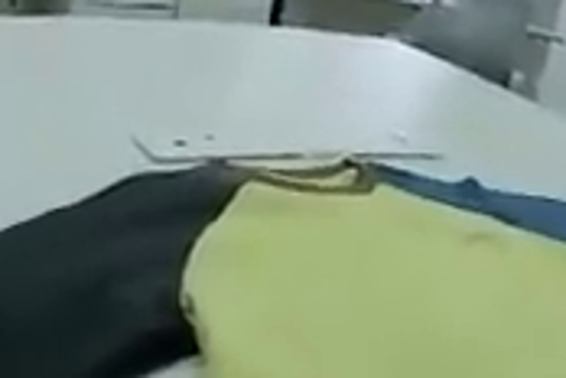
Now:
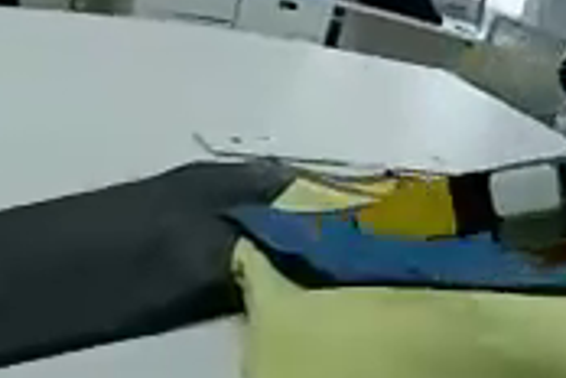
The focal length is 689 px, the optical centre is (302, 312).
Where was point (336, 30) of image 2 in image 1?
[280, 7]
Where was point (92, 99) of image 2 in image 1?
[23, 113]
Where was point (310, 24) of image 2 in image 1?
[253, 2]
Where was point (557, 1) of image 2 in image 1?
out of view
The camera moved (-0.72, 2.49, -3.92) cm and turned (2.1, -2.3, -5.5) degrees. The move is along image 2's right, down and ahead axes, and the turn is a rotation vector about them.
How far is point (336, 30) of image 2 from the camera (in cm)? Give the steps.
Same point in image 1: (280, 7)
Lens distortion: too large to triangulate
Depth by eye ≈ 279.5 cm
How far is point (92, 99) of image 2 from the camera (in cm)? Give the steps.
Same point in image 1: (23, 113)
Lens distortion: too large to triangulate
Depth by eye ≈ 58.9 cm
